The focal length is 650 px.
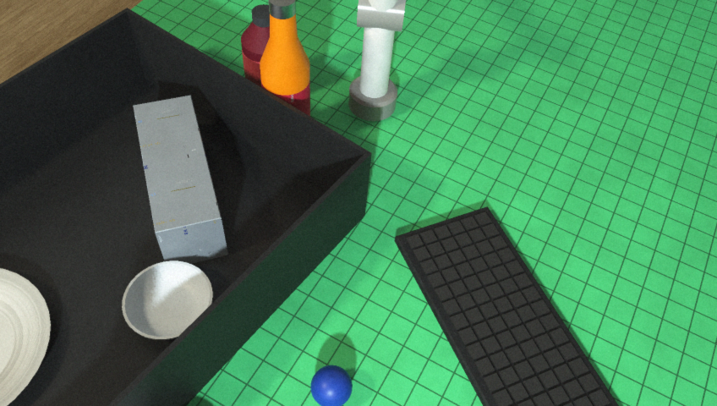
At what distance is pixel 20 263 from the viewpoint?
75.5cm

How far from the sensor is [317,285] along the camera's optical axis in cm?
76.3

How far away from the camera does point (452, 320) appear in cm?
72.7

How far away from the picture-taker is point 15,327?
701 millimetres

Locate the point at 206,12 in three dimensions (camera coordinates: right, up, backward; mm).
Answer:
(-245, 308, -1054)

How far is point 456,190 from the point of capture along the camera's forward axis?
860 millimetres

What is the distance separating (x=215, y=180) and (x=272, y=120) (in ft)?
0.374

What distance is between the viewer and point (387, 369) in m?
0.706

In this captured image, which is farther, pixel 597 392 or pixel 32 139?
pixel 32 139

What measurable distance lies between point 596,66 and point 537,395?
1.877 feet

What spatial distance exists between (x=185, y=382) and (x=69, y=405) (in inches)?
5.05

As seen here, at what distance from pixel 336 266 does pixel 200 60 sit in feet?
1.016

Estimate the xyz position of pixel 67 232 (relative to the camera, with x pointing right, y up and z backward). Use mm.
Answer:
(-350, -35, -784)

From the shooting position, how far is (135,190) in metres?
0.827

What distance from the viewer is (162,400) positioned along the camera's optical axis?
61.6cm

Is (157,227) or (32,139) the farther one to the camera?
(32,139)

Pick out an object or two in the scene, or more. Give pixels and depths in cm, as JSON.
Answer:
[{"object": "bowl", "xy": [166, 299], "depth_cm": 73.3}, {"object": "box", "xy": [179, 182], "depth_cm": 74.3}, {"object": "keyboard", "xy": [499, 316], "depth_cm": 73.3}, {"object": "ball", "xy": [331, 386], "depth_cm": 64.8}]

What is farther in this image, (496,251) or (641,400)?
(496,251)
